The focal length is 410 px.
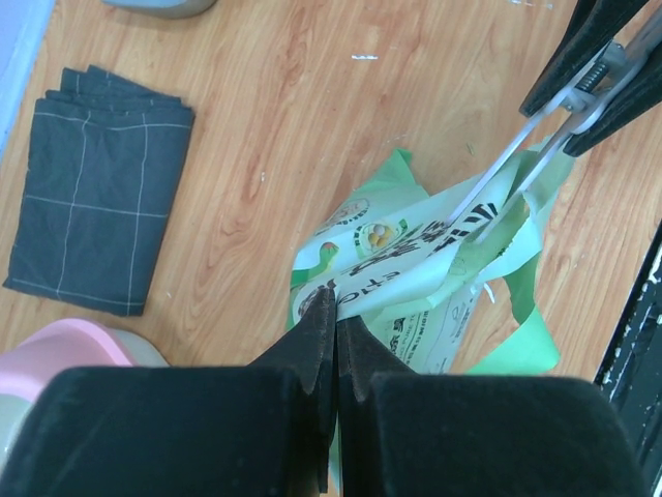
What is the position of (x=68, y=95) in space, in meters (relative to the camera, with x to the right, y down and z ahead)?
(-0.307, -0.179, 0.456)

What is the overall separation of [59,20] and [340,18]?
0.361m

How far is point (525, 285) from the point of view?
0.485 feet

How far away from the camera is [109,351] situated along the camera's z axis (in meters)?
0.358

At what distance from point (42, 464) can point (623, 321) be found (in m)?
0.403

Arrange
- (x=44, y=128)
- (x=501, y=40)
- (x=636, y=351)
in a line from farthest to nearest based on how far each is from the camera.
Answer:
(x=44, y=128)
(x=501, y=40)
(x=636, y=351)

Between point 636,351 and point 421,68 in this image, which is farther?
point 421,68

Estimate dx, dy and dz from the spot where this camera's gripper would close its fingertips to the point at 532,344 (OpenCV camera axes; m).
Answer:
(0.071, 0.015, -0.005)

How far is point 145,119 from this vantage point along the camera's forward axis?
1.391 ft

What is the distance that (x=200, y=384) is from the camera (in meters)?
0.034

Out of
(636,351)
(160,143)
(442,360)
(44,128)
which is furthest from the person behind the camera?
(44,128)

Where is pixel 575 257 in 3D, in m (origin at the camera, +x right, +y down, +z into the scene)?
(0.205, 0.004, 0.344)

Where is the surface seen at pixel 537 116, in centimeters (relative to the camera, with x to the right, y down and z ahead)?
(7.6, -5.1, 15.1)

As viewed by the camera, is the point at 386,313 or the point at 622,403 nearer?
the point at 386,313

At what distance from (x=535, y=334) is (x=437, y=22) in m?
0.346

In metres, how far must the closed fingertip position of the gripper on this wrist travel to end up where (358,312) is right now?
0.028

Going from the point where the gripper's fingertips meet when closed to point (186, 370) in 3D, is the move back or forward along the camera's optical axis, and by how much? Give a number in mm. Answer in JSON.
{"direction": "back", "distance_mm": 115}

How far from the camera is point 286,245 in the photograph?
409 mm

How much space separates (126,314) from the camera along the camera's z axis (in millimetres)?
433

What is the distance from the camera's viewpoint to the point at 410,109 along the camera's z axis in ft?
1.262

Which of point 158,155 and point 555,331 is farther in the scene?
point 158,155

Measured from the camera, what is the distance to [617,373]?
333mm

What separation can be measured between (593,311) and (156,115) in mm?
457

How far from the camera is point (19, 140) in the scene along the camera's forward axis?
0.502 metres

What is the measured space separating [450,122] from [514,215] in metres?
0.255

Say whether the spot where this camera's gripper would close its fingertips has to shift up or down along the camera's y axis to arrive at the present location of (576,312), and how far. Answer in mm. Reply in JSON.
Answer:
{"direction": "down", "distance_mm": 33}

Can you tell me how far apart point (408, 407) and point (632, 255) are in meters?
0.386
